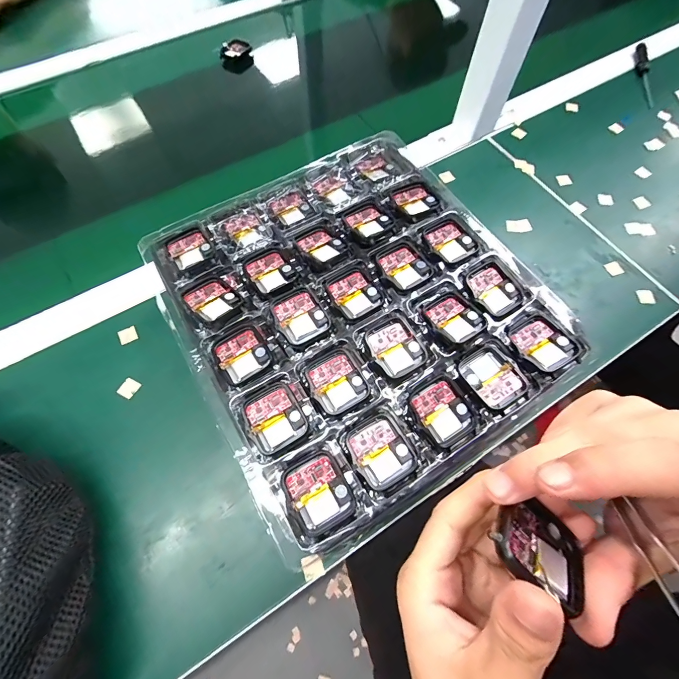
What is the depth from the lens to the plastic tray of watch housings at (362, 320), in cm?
27.5
